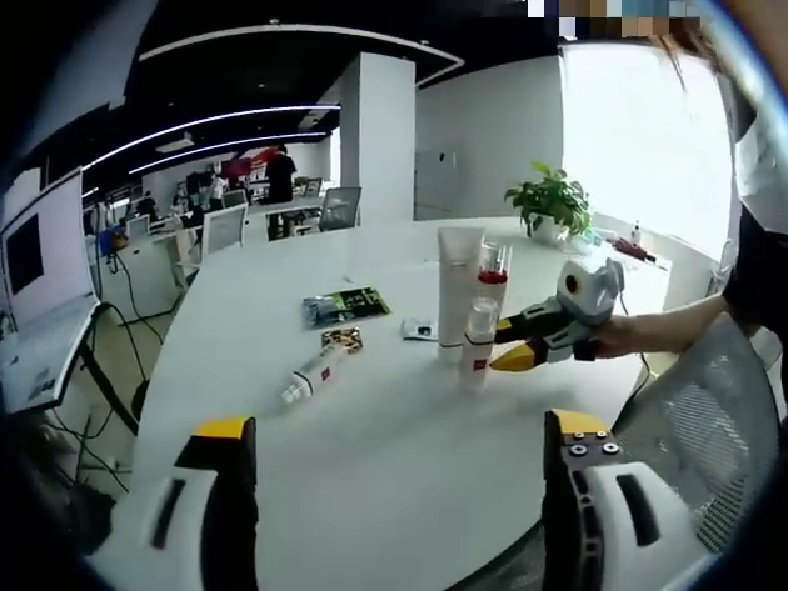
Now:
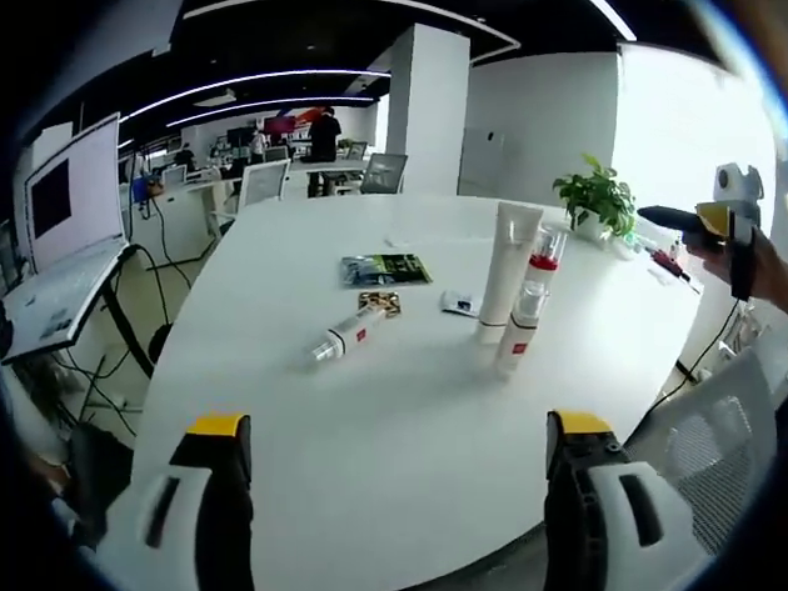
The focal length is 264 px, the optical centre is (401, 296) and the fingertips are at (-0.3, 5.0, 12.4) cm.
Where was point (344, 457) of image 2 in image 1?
[327, 492]
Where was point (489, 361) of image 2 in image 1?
[455, 381]
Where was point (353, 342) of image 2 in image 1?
[319, 382]
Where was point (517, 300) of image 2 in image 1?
[468, 319]
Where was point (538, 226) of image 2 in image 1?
[481, 244]
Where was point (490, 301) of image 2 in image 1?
[445, 323]
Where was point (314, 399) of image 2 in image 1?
[293, 439]
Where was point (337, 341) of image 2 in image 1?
[303, 382]
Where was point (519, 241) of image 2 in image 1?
[464, 261]
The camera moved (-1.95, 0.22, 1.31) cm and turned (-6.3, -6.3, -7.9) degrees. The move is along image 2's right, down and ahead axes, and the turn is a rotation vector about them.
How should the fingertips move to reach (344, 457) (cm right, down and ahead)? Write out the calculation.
In image 1: (327, 492)
Lens distortion: too large to triangulate
Estimated depth ≈ 20.2 cm
Right of the camera ≈ -5.1 cm
Down from the camera ≈ 14.6 cm
Offset = (right, down, depth) - fingertips = (-5.1, 14.6, 20.2) - (-0.3, 5.0, 12.4) = (-4.8, 9.6, 7.8) cm
Would the fingertips close on that exact spot? no
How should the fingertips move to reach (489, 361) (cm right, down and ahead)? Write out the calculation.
In image 1: (455, 381)
Lens distortion: too large to triangulate
Estimated depth ≈ 31.6 cm
Right of the camera ≈ 11.2 cm
Down from the camera ≈ 8.4 cm
Offset = (right, down, depth) - fingertips = (11.2, 8.4, 31.6) - (-0.3, 5.0, 12.4) = (11.5, 3.4, 19.2) cm
Would the fingertips close on that exact spot? no
